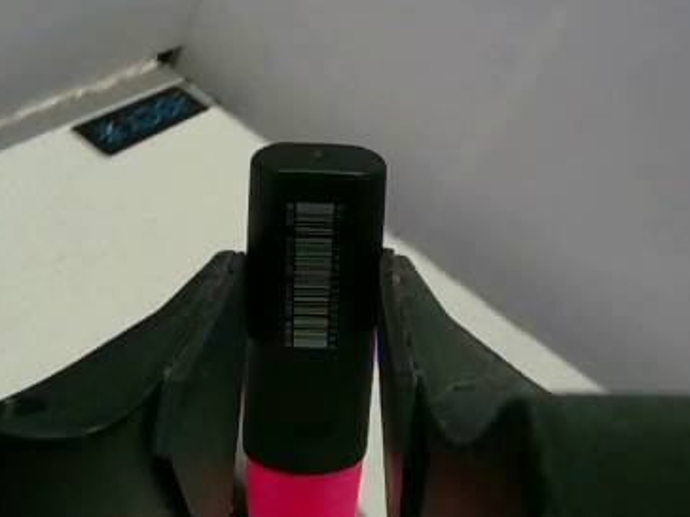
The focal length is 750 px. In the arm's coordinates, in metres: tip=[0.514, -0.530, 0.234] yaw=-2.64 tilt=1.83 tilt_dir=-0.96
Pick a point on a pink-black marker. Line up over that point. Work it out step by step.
Pink-black marker: at (313, 209)
Where the gripper would land: (313, 270)
Error right in the image ≈ -0.008 m
Error up in the image ≈ -0.008 m (measured in the arm's xy plane; from this camera angle, the point appears above the landing spot)
Image right, in the arm's axes = (cos(yaw), sin(yaw)) = (cos(-2.64), sin(-2.64)) = (-0.877, -0.481)
Image up, in the arm's axes = (-sin(yaw), cos(yaw)) = (0.481, -0.877)
Move = error right · image right + error up · image up = -0.008 · (-0.877, -0.481) + (-0.008) · (0.481, -0.877) = (0.003, 0.011) m
Target = tip + move = (0.514, -0.530) + (0.003, 0.011) = (0.517, -0.519) m
Distance to move = √(0.003² + 0.011²) = 0.011 m
Lined up before the move (within 0.02 m)? 0.011 < 0.02, so yes
